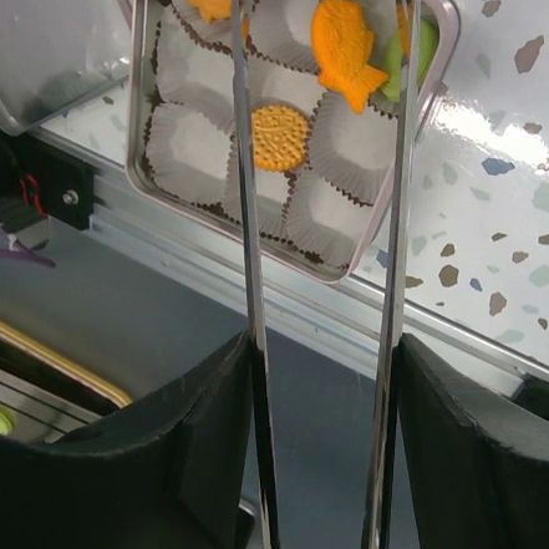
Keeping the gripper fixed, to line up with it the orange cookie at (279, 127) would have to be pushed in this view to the right.
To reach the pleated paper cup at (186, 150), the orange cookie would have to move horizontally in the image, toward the left.
